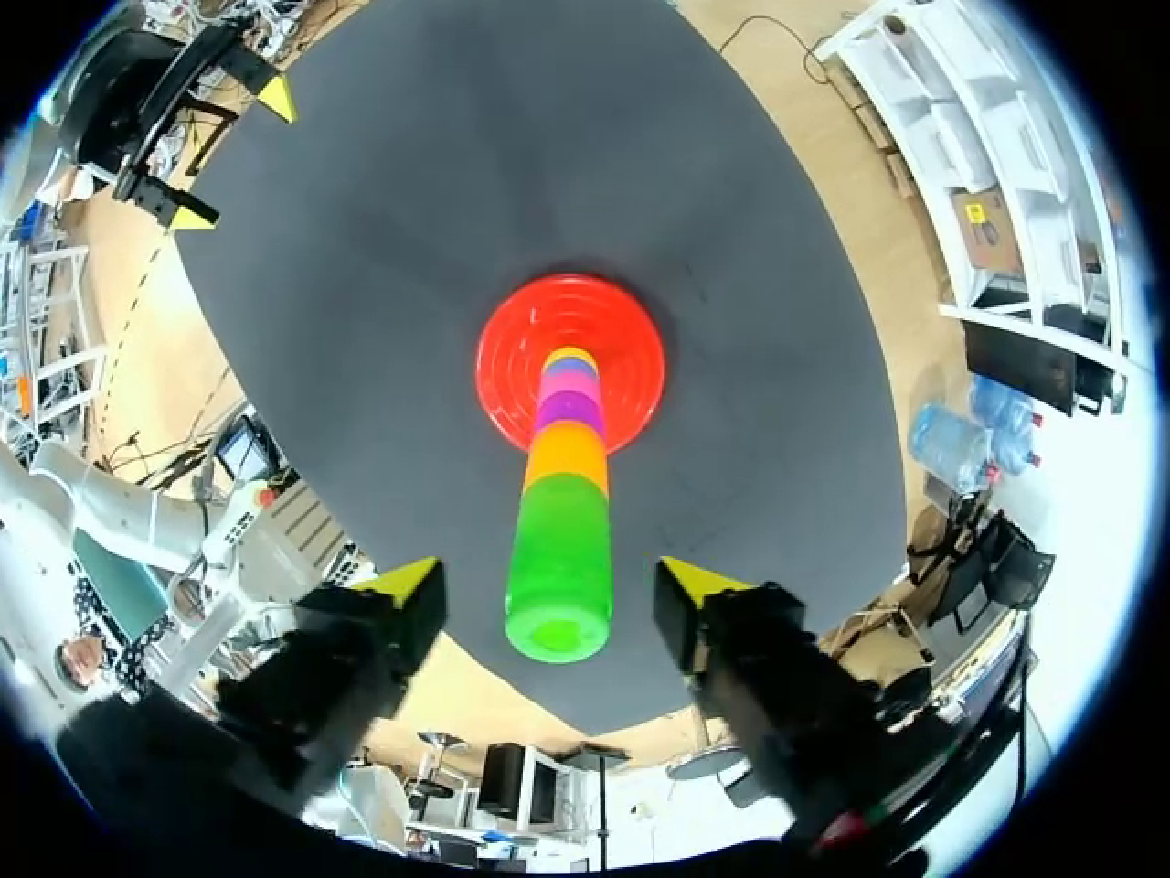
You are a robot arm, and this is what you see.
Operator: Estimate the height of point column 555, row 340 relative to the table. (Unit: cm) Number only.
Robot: 2.2
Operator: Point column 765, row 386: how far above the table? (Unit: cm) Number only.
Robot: 0.0
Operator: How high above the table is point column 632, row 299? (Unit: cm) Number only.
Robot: 1.6
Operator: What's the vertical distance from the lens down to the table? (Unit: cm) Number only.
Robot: 35.5
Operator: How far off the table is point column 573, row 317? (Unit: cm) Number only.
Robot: 2.1
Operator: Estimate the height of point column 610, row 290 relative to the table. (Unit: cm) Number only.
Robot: 1.8
